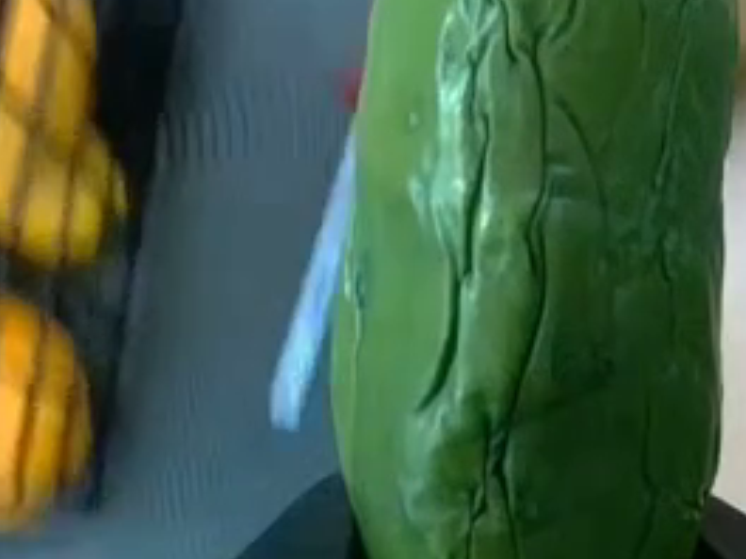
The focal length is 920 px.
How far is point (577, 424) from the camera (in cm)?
7.5
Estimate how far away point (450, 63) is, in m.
0.075
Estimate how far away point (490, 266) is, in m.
0.073
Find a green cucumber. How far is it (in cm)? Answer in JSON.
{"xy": [538, 238], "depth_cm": 7.3}
